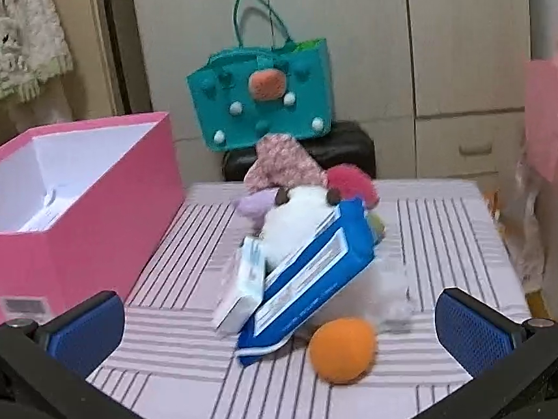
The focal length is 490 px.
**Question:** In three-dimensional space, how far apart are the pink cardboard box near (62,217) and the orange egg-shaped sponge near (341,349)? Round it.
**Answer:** About 8 inches

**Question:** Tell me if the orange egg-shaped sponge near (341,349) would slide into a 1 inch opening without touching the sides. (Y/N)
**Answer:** N

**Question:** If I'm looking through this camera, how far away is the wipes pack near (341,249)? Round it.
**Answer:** About 12 inches

